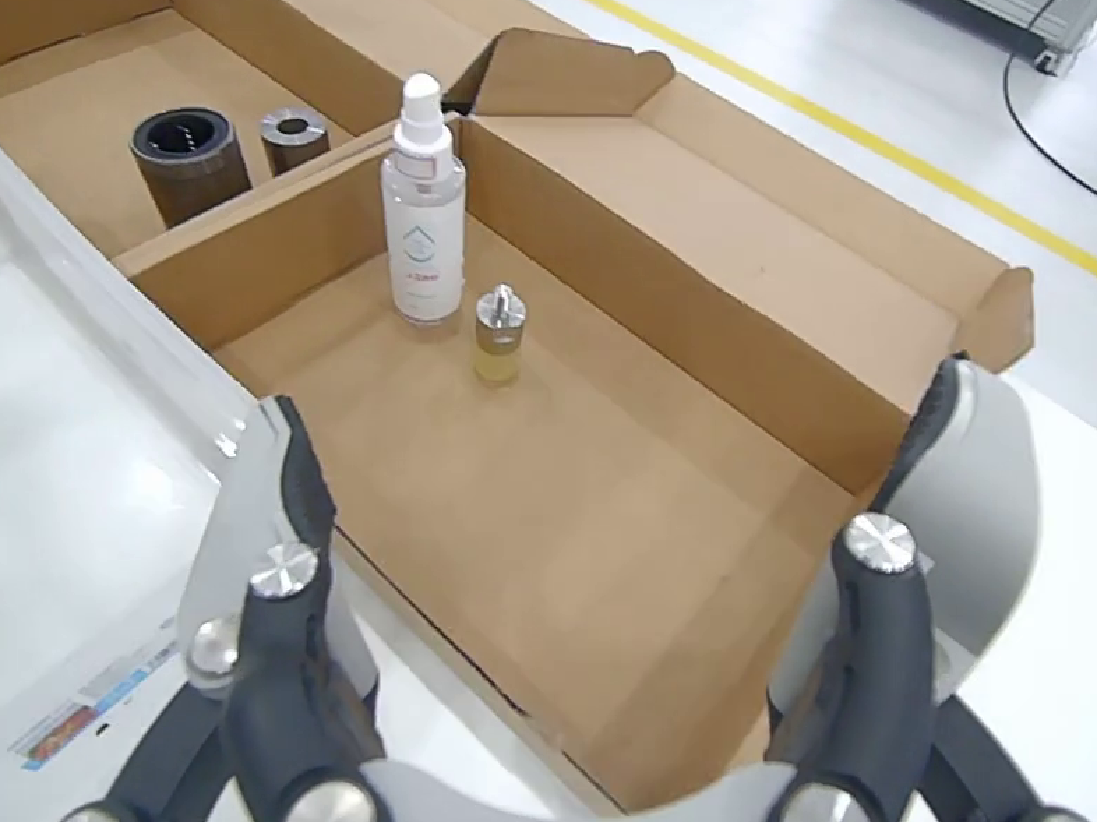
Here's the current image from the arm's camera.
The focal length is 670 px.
### If a flashlight at the large dark metal cylinder at 180,166 were aimed straight at the white spray bottle at 420,223, which way across the photo would its beam point, right or left?
1) right
2) left
1) right

### Going left to right through the image, is the large dark metal cylinder at 180,166 the first of the white spray bottle at 420,223 and the large dark metal cylinder at 180,166 you would count?
1) yes
2) no
1) yes

